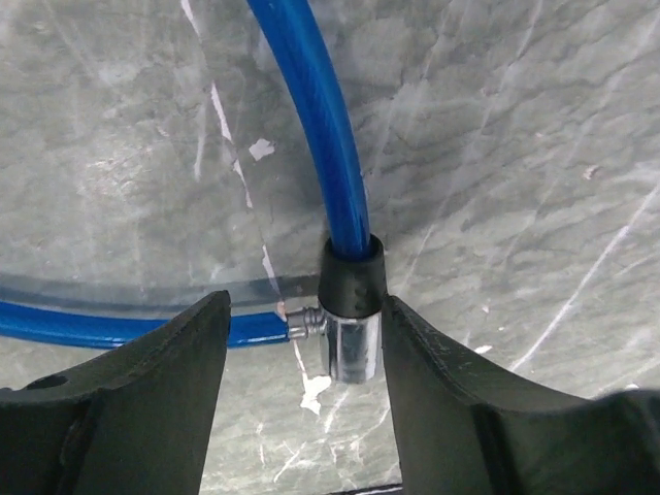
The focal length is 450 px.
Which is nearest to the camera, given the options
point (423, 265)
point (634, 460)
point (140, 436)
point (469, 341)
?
point (634, 460)

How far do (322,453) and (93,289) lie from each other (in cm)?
16.6

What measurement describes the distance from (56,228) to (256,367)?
0.333 feet

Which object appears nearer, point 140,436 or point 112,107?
point 140,436

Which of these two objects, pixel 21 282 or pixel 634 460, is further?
pixel 21 282

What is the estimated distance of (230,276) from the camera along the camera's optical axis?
0.543ft

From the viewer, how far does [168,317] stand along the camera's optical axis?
17.6 centimetres

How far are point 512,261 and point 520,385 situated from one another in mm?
108

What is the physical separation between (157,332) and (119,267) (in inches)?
2.57

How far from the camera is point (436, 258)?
17.1 cm

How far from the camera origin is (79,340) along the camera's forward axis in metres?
0.166

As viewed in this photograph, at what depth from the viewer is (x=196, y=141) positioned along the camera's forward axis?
13.1 cm

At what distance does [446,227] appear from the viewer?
16.1 centimetres

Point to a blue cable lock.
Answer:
(320, 124)

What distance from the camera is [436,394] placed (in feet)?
0.250

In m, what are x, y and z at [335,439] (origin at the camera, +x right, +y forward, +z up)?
(0.003, 0.252, -0.109)

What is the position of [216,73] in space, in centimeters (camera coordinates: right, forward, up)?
(-3.1, 11.9, 4.7)

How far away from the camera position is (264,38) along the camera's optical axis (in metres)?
0.115
